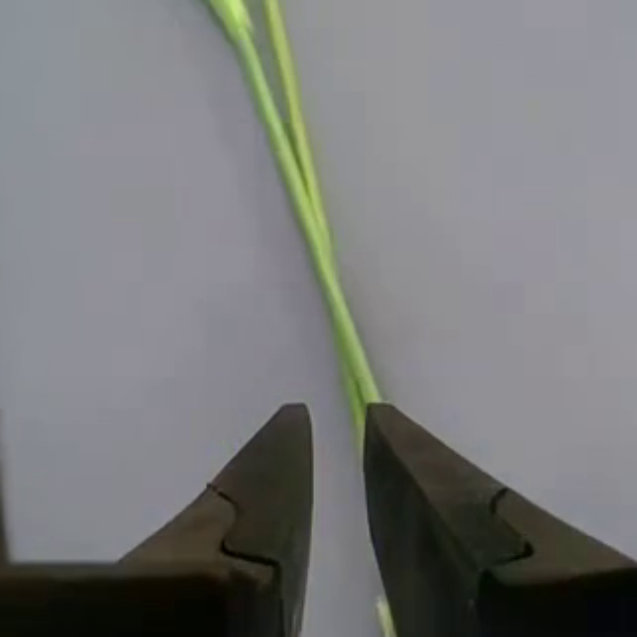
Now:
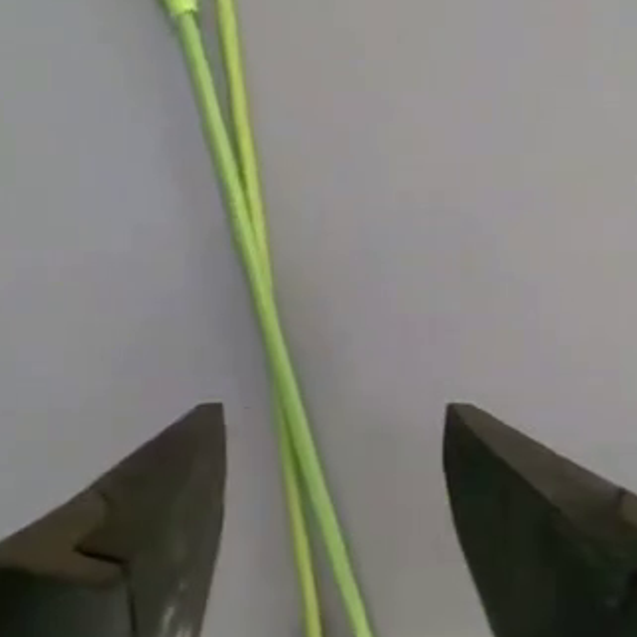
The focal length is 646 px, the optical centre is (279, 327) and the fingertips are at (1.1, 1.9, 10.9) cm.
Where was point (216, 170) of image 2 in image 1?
[279, 171]
